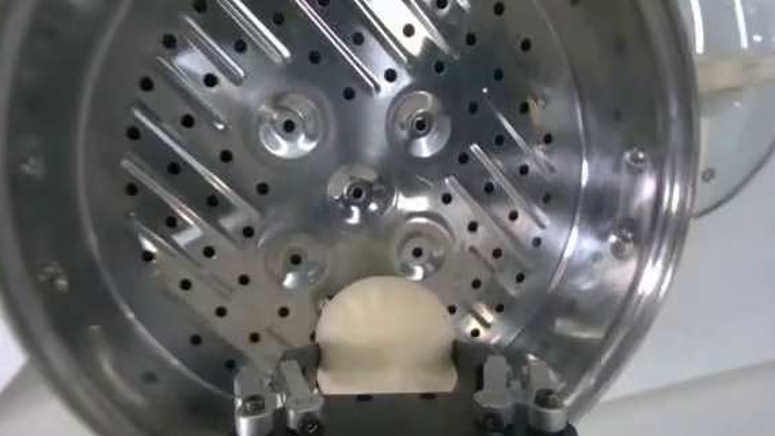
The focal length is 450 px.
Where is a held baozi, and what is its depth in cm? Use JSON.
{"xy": [386, 333], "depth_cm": 23.4}
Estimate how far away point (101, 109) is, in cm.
21.0
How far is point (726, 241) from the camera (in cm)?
50.3
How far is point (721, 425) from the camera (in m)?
0.58
